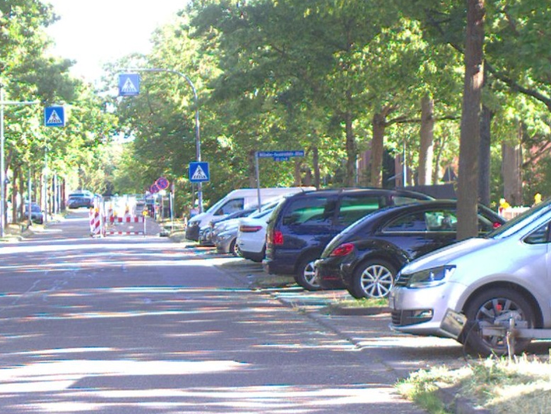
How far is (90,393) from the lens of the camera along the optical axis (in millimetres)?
20140

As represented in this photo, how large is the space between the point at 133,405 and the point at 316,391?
73.2 inches

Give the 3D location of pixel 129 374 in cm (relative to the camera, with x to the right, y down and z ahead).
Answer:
(-136, 155, 2248)

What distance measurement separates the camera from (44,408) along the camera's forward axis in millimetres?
18575

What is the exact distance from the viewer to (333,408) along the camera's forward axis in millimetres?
18322

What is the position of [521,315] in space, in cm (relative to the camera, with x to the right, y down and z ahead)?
(210, 92, 2072)

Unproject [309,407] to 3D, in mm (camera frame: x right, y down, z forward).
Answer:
(259, 1531, 18632)

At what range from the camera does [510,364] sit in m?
20.9

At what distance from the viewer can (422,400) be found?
18823 millimetres

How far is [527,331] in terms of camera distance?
68.4 ft

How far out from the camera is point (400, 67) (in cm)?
4614

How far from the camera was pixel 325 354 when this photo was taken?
25.0m

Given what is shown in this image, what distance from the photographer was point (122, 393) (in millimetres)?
20091
